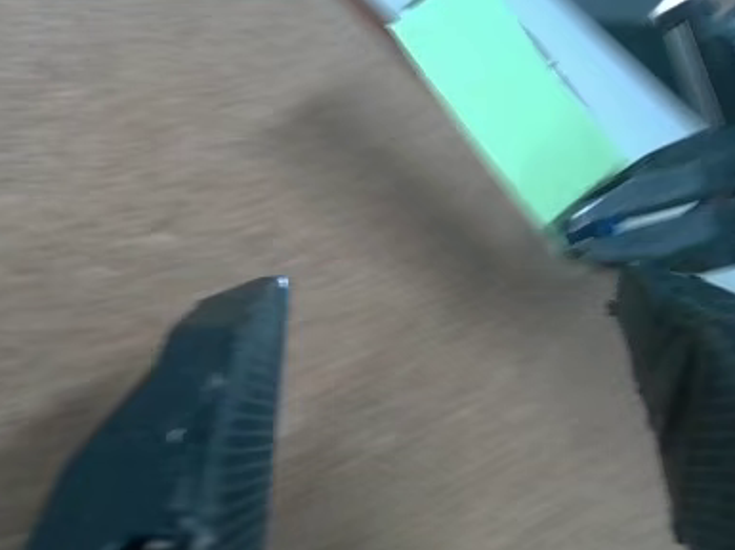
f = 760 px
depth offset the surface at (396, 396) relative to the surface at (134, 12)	-0.037 meters.
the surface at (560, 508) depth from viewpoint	0.176 meters.
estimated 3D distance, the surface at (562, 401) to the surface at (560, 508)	0.035 meters.
